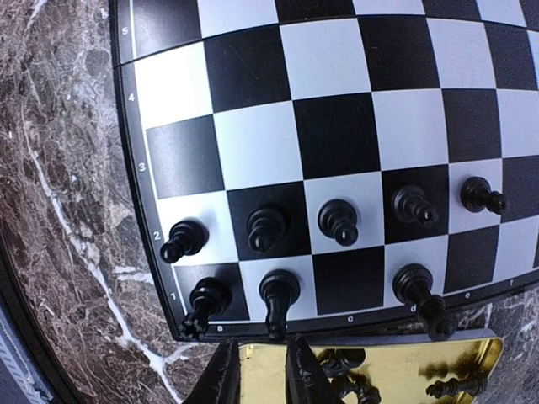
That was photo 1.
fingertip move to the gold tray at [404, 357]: 3 in right / 2 in down / 1 in forward
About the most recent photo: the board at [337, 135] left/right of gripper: right
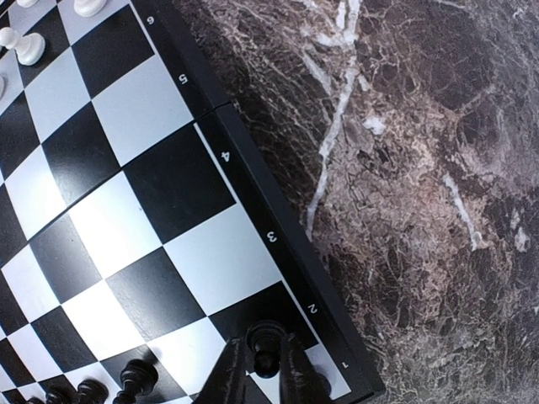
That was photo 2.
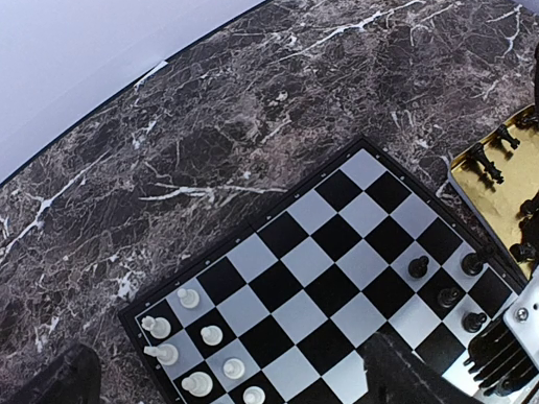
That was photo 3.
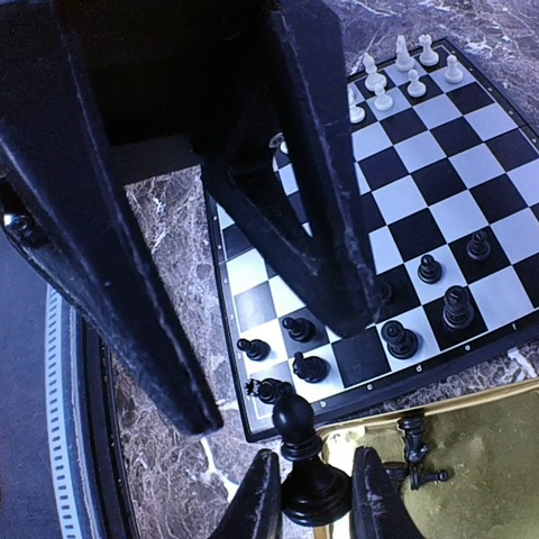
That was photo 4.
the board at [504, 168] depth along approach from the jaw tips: 7 in
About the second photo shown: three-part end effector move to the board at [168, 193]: 1 in left / 2 in up / 1 in forward
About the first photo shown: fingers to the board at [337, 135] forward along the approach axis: 2 in
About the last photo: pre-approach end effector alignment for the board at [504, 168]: 5 in right / 2 in up
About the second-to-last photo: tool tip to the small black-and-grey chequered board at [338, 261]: 8 in
